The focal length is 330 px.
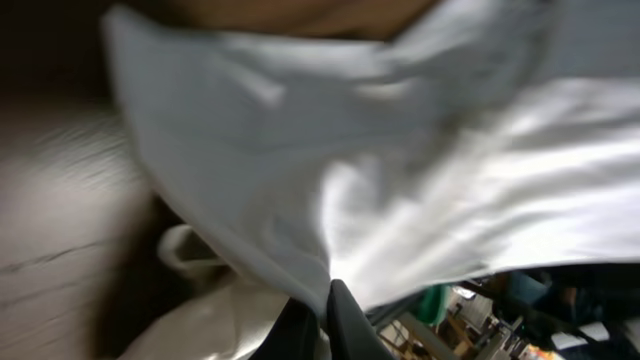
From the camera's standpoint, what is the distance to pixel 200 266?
0.136 meters

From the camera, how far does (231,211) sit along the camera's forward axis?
0.405 feet

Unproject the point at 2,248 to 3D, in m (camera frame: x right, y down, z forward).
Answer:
(-0.092, 0.019, 0.093)

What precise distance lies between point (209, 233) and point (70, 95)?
5.9 centimetres

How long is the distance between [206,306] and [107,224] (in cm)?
5.3

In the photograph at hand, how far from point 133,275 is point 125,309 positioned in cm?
1.7

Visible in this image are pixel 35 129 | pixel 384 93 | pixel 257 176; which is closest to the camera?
pixel 35 129

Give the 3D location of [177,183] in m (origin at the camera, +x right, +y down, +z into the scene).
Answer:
(-0.050, 0.001, 0.113)

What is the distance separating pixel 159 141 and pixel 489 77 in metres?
0.175

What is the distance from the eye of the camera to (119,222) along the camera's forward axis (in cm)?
11.1

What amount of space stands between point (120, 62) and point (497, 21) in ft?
0.611

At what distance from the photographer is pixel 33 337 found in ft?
0.364

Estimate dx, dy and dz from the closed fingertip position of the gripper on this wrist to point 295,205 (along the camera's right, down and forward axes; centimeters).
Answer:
(-1.1, -2.3, 4.5)

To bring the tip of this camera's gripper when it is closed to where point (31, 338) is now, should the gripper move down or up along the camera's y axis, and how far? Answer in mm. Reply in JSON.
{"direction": "down", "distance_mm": 20}

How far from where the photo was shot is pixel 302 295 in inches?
3.11

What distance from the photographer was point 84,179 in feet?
0.320

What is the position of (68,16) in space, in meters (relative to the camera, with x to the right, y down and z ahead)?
(-0.062, -0.040, 0.078)

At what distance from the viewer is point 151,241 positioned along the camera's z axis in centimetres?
12.2

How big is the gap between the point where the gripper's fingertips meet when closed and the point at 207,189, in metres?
0.056

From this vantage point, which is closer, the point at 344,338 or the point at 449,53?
the point at 344,338

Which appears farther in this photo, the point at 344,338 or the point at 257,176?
the point at 257,176

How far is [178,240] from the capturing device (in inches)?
4.94

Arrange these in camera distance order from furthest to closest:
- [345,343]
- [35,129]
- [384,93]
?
1. [384,93]
2. [35,129]
3. [345,343]

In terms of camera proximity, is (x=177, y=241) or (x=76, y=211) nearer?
(x=76, y=211)

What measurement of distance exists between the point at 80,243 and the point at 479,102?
0.646ft

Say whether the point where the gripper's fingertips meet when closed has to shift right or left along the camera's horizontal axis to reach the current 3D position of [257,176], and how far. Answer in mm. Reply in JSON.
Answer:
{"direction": "left", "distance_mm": 25}

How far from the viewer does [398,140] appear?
0.535ft
